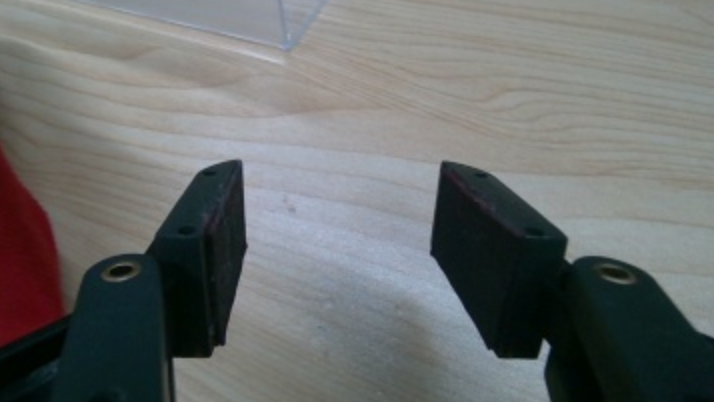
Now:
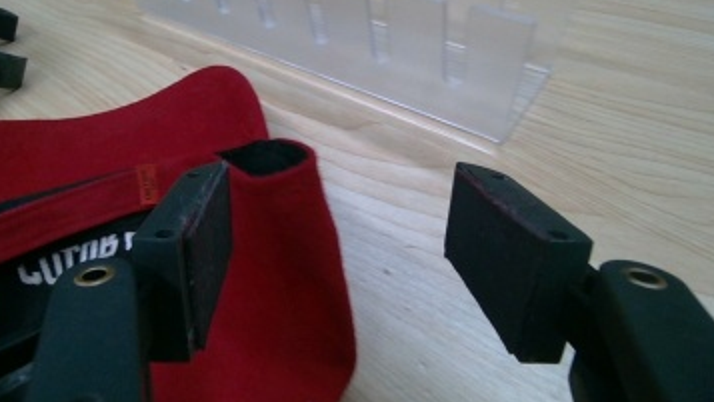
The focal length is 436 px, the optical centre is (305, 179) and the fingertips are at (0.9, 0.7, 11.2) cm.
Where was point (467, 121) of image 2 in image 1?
[246, 28]
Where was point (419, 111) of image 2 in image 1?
[199, 26]
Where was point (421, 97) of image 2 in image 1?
[194, 9]
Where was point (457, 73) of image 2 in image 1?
out of view
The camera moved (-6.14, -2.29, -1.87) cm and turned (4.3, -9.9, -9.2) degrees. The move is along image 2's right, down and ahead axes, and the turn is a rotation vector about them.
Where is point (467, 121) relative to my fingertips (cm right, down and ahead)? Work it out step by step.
Same point in image 1: (246, 28)
Lens distortion: small
Without the rotation = (246, 28) rotated by (-4.3, 9.9, 9.2) degrees = (344, 63)
Shift in x = 344 - 467 = -123 px
Pixels from centre = 344 - 305 = 39 px
Depth = (focal length × move right - pixels from centre × move ahead) / shift = (436 × (-6.14) - 39 × (-1.87)) / (-123) = (-2677.04 - (-72.93)) / (-123) = -2604.11 / (-123) = 21.2 cm
Right of the camera = (x - centre x) × depth / focal length = (467 - 305) × 21.2 / 436 = 7.9 cm
Down from the camera = (y - centre y) × depth / focal length = (121 - 179) × 21.2 / 436 = -2.8 cm
Offset = (right, down, depth) - fingertips = (7.9, -2.8, 21.2) - (0.9, 0.7, 11.2) = (7.0, -3.5, 10.0) cm
Between the fingers? no
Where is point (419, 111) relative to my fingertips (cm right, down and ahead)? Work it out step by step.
Same point in image 1: (199, 26)
Lens distortion: small
Without the rotation = (199, 26) rotated by (-4.3, 9.9, 9.2) degrees = (299, 56)
Shift in x = 299 - 419 = -120 px
Pixels from centre = 299 - 305 = -6 px
Depth = (focal length × move right - pixels from centre × move ahead) / shift = (436 × (-6.14) - (-6) × (-1.87)) / (-120) = (-2677.04 - 11.22) / (-120) = -2688.26 / (-120) = 22.4 cm
Right of the camera = (x - centre x) × depth / focal length = (419 - 305) × 22.4 / 436 = 5.9 cm
Down from the camera = (y - centre y) × depth / focal length = (111 - 179) × 22.4 / 436 = -3.5 cm
Offset = (right, down, depth) - fingertips = (5.9, -3.5, 22.4) - (0.9, 0.7, 11.2) = (5.0, -4.2, 11.2) cm
Between the fingers? no
